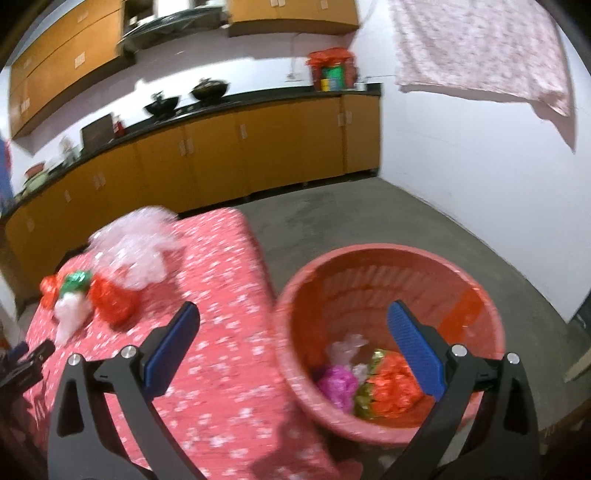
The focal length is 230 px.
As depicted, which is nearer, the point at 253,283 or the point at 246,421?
the point at 246,421

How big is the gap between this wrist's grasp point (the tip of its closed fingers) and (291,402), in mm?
106

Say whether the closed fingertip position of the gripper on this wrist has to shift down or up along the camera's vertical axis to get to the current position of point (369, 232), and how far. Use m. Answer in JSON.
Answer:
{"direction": "up", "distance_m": 0.082}

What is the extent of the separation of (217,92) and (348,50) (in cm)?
132.0

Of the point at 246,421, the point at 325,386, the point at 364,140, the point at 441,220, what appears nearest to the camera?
the point at 246,421

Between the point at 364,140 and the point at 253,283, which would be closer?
the point at 253,283

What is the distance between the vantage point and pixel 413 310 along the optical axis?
333 millimetres

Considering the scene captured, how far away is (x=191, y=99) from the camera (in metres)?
1.562

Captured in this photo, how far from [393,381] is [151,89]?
7.804ft

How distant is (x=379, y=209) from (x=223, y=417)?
4.849 feet

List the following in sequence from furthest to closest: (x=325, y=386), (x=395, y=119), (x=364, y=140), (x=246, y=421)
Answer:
(x=364, y=140)
(x=395, y=119)
(x=325, y=386)
(x=246, y=421)

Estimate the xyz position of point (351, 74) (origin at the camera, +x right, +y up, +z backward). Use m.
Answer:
(0.510, 1.485, -1.586)

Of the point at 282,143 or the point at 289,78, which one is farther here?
the point at 289,78

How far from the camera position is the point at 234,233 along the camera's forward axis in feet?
1.284

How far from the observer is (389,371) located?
310mm

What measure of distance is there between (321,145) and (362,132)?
371mm

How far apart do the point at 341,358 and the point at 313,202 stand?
1.336m

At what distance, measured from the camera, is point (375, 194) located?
1.630 metres

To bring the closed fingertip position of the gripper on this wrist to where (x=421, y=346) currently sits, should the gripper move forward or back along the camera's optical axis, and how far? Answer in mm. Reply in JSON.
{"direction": "back", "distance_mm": 56}

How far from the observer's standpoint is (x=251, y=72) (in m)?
1.598

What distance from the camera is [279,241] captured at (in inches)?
49.23

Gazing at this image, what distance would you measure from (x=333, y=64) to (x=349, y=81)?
21.3 cm

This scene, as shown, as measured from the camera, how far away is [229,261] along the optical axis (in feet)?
1.068

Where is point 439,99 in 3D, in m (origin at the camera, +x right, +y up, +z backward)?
(0.887, 0.865, -0.980)

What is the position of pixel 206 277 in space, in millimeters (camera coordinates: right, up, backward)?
(-124, -52, -301)

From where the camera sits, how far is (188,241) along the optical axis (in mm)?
387

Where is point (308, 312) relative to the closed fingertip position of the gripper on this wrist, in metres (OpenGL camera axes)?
(0.017, -0.056, -0.157)
